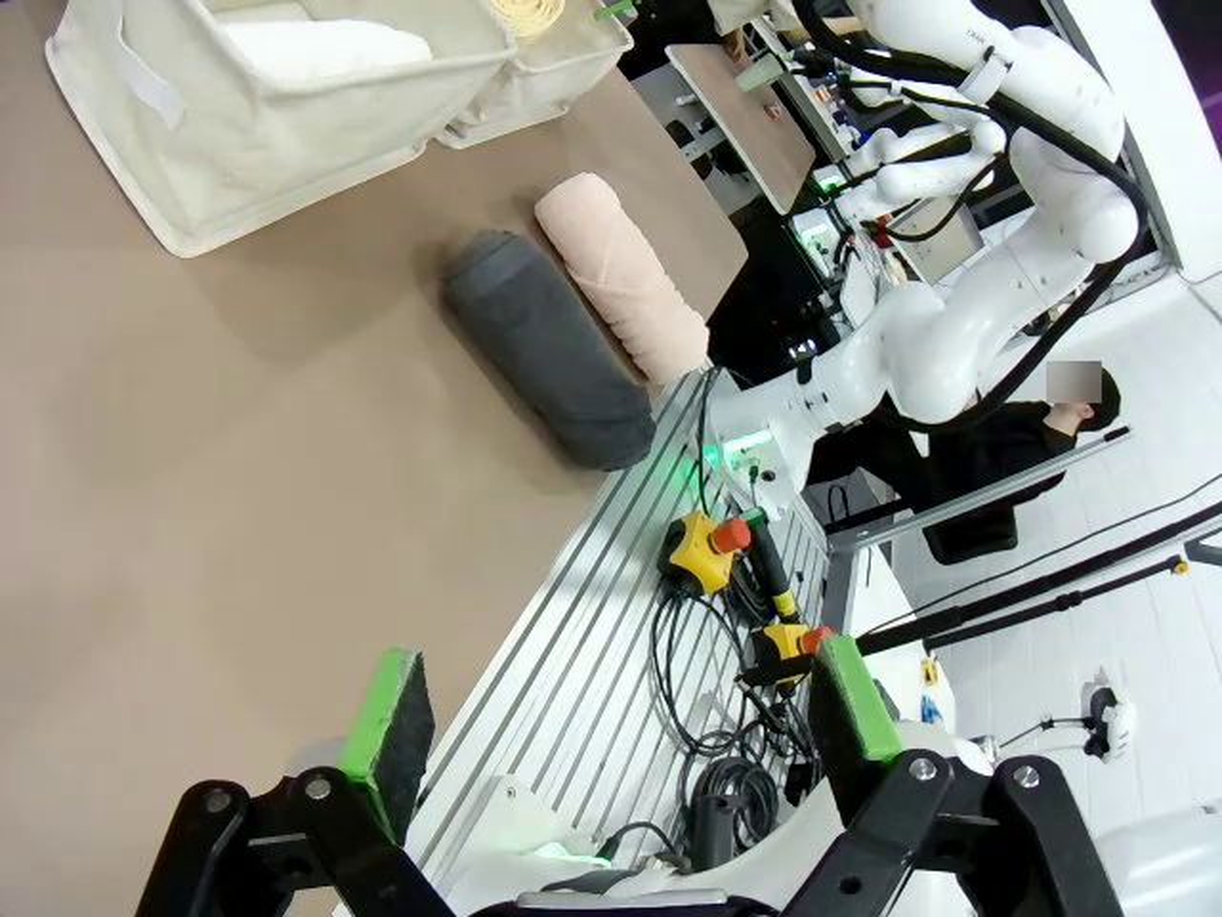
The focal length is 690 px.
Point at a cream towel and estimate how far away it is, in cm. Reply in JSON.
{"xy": [623, 277], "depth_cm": 62.3}
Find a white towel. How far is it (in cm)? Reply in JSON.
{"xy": [323, 41], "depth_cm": 38.7}
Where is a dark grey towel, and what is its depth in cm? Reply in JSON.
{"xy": [543, 344], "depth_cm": 48.7}
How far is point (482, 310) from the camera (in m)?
0.480
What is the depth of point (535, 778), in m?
0.572
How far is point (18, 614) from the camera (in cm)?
21.8
